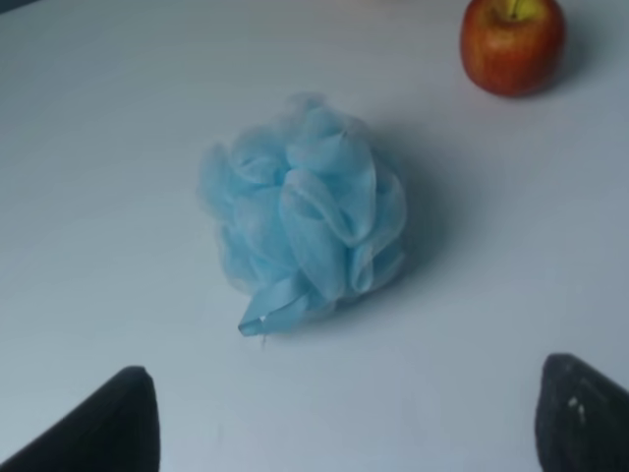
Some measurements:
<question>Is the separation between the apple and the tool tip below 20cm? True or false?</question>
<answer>false</answer>
